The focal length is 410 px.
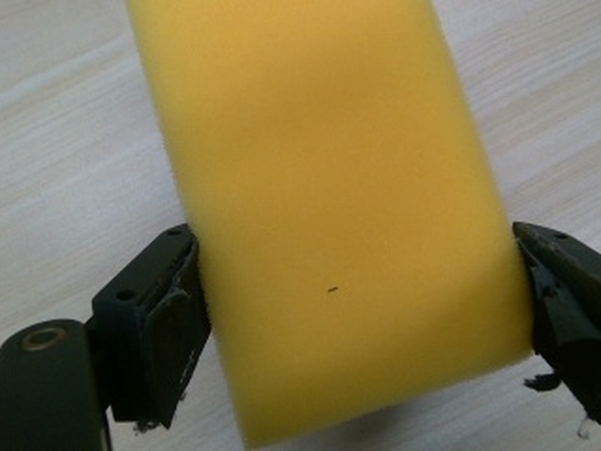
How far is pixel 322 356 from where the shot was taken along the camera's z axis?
84 mm

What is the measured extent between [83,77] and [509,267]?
163mm

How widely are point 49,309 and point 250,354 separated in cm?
10.1

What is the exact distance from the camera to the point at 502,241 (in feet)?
0.29

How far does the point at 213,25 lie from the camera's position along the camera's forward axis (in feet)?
0.32

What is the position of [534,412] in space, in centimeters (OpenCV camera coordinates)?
(8.0, 6.4, 13.3)

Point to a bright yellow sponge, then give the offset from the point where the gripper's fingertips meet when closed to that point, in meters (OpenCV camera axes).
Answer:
(333,217), offset (-0.010, -0.009, -0.025)

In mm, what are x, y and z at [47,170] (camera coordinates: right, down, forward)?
(-94, -21, 157)

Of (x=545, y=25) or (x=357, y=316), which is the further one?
(x=545, y=25)

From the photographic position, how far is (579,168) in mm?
144

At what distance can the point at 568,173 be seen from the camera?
144mm

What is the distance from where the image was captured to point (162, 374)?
0.07m

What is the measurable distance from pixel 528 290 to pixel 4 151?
7.14 inches

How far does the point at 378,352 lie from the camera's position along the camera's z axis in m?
0.08

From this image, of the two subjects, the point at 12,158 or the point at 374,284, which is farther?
the point at 12,158

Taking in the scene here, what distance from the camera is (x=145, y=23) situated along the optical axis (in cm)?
10.0

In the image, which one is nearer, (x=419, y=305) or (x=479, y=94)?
(x=419, y=305)
